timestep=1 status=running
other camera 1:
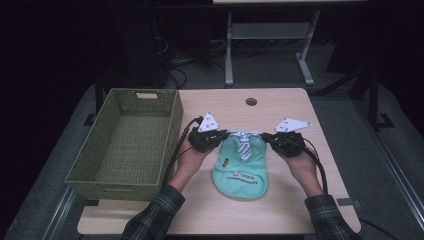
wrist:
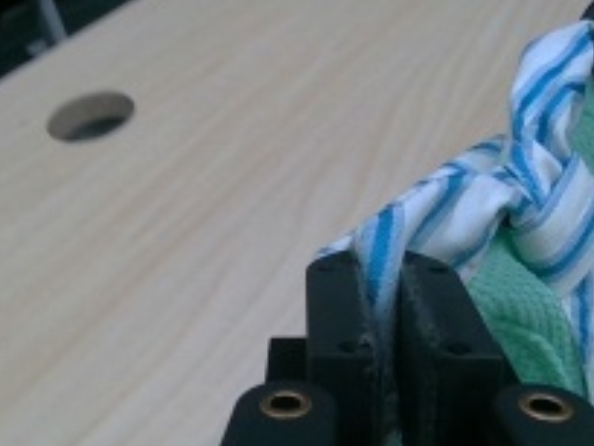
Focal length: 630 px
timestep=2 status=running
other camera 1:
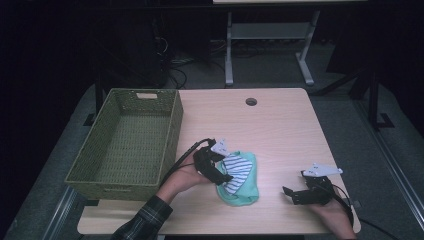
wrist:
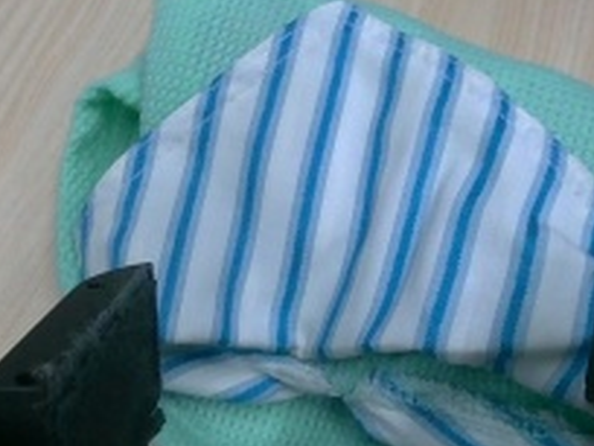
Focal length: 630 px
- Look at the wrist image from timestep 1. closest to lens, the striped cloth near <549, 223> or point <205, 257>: the striped cloth near <549, 223>
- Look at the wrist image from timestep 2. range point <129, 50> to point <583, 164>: 5.2 inches
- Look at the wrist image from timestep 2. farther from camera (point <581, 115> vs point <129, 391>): point <581, 115>
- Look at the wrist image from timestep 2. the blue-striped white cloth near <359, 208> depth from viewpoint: 5.5 inches
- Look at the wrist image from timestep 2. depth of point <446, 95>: 5.5 inches
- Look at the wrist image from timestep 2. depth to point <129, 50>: 7.6 inches
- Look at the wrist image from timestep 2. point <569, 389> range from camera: 4.3 inches
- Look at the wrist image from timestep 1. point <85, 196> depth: 12.4 inches
